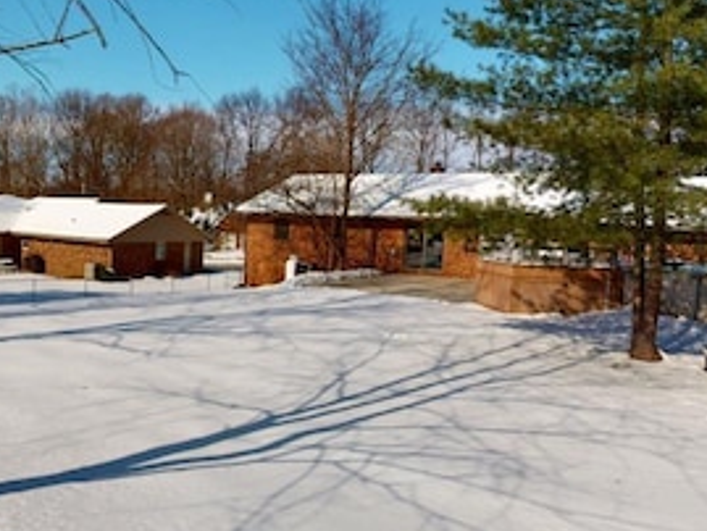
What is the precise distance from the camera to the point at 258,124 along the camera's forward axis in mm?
68073

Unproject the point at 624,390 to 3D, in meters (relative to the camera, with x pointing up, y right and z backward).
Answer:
(-1.73, 3.62, -11.98)

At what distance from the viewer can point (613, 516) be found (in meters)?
6.59

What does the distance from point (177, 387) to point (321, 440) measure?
2.81 metres

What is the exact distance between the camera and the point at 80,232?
3695 centimetres

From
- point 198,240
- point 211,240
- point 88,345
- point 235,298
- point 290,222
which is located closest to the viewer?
point 88,345

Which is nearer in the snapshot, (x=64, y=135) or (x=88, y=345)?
(x=88, y=345)

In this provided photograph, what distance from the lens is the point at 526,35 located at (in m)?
14.0

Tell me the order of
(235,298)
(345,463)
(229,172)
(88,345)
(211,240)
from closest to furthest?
(345,463) < (88,345) < (235,298) < (211,240) < (229,172)

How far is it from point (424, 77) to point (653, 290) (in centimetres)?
525

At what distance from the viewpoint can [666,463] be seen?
8323mm

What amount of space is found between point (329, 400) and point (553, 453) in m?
2.76

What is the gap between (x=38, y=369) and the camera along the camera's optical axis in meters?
10.6

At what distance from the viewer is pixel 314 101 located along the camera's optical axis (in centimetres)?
3522

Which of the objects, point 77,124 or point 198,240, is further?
point 77,124

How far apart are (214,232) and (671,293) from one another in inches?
1702

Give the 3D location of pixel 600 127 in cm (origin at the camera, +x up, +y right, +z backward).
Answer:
(212, 362, -1298)

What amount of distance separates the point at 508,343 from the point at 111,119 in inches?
2343

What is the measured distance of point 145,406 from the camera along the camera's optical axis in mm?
8801

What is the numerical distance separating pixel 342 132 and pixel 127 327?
63.7 ft

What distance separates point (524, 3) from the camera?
14.1m

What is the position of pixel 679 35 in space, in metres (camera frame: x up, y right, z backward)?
(3.44, 4.68, -12.87)

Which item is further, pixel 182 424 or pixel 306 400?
pixel 306 400
